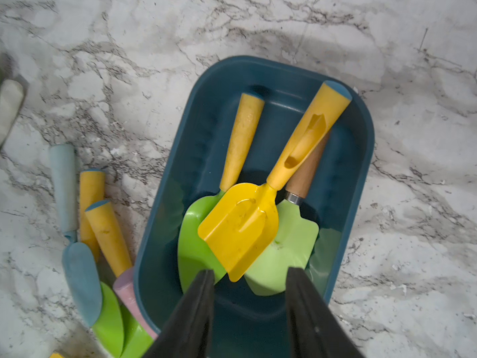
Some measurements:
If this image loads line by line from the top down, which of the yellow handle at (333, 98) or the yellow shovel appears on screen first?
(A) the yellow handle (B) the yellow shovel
A
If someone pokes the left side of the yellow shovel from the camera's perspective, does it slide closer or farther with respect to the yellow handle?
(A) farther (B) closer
B
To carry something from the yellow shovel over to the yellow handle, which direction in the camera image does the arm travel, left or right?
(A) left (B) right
B
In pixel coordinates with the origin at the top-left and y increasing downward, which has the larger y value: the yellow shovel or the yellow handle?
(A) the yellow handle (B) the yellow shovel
B
